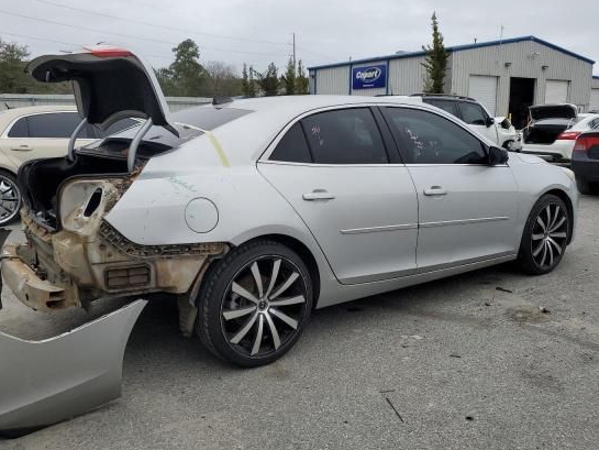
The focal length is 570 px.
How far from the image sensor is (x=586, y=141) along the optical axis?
30.6 feet

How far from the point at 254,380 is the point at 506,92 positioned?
32.8m

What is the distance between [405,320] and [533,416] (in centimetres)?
132

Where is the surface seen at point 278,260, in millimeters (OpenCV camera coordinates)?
(-121, 202, 3287)

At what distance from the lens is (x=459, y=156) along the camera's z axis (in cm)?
437

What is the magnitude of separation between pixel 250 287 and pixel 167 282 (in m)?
0.50

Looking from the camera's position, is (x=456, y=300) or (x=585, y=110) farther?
(x=585, y=110)

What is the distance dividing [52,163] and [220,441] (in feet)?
7.15

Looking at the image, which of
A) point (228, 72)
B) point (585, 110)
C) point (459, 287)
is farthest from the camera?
point (228, 72)

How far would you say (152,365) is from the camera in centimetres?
338

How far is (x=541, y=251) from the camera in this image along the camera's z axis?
5024 millimetres

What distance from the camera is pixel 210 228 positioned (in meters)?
3.00

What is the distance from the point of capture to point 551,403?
2.98 meters

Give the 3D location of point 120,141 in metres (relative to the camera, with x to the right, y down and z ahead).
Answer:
(-1.16, -0.54, 3.68)

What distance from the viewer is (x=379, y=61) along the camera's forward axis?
111ft

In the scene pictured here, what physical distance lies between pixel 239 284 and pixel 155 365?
0.74 meters

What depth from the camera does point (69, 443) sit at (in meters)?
2.59

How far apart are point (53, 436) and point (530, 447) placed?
218 centimetres

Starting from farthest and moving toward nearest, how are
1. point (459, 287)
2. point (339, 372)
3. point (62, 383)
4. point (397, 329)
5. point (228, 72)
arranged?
point (228, 72) > point (459, 287) > point (397, 329) > point (339, 372) > point (62, 383)

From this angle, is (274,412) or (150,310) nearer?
(274,412)

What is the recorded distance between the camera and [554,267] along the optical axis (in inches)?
207

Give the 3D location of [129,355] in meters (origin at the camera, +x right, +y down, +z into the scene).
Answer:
(-1.05, 0.80, 3.50)

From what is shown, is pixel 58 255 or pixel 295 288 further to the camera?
pixel 295 288
